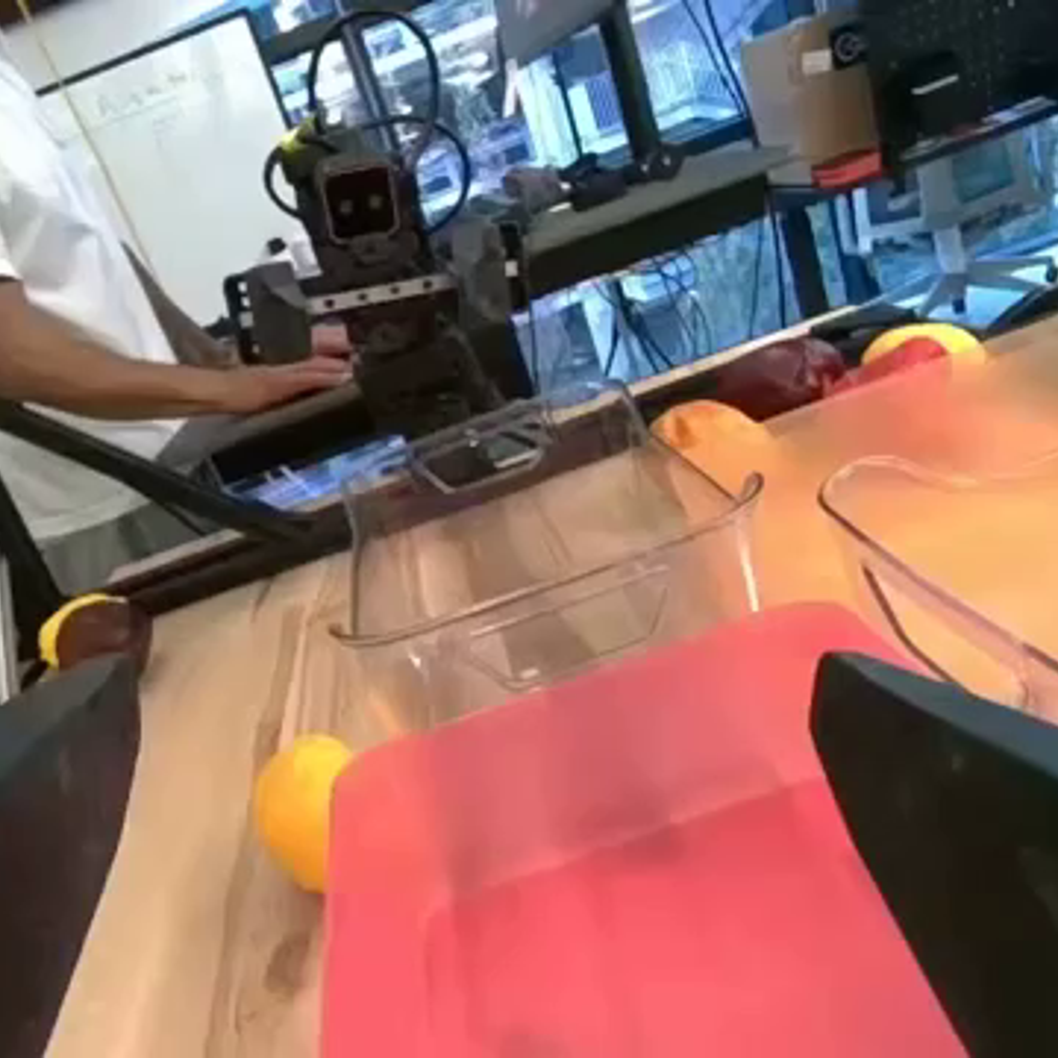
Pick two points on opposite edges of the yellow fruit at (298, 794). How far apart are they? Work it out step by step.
True span ≈ 5.0 cm
Edge pixels: (284, 865), (310, 738)
Apparent span = √((310 − 284)² + (865 − 738)²) = 130 px
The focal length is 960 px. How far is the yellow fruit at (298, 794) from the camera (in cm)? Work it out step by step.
Distance = focal length × true span ÷ apparent span = 960 × 5.0 ÷ 130 = 36.9 cm
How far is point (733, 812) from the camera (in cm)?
34.2
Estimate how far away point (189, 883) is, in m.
0.428
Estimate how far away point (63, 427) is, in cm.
74.3
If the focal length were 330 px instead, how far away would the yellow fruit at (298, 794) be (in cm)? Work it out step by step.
Distance = focal length × true span ÷ apparent span = 330 × 5.0 ÷ 130 = 12.7 cm
